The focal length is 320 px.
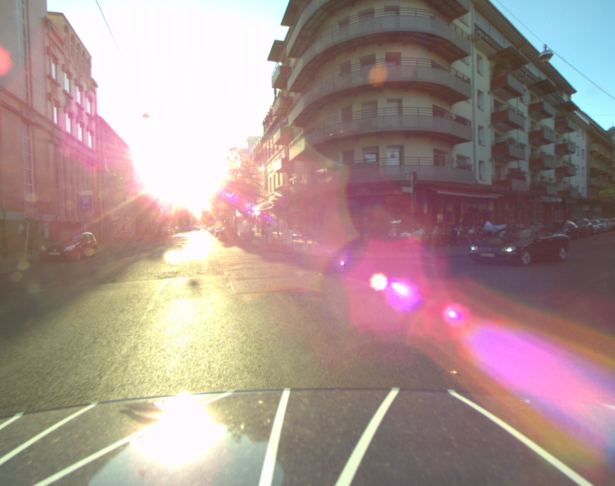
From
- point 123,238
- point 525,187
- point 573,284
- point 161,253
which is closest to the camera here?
point 573,284

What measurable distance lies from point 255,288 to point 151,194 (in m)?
53.0

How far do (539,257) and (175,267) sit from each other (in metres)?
13.2

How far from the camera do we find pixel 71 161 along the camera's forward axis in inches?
1000

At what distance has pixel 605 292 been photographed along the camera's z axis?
8.19 meters

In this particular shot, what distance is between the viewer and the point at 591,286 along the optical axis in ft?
28.8

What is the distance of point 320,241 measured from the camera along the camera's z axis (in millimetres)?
23981

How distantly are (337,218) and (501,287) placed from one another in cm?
1341

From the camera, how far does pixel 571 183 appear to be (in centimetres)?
4563

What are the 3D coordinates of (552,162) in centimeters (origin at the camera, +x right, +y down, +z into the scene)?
(2502, -838, 3450)

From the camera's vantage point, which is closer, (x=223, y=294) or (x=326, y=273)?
(x=223, y=294)

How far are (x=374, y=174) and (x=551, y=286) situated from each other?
36.5ft

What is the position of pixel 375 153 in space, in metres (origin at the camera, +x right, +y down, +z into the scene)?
(4.11, -5.57, 19.92)

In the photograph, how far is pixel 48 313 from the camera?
6.13 meters

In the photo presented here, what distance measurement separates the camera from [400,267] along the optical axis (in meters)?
12.4

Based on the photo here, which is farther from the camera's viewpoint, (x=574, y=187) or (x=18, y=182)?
(x=574, y=187)

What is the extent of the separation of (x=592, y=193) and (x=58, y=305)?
73.6 metres

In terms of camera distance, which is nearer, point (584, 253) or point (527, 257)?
point (527, 257)

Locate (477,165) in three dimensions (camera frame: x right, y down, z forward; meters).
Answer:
(12.80, -5.88, 25.04)

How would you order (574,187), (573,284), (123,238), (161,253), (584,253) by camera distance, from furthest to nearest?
(574,187) → (123,238) → (161,253) → (584,253) → (573,284)

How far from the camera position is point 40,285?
930 cm

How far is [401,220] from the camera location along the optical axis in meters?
20.0

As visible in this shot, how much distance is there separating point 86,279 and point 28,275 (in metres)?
3.74
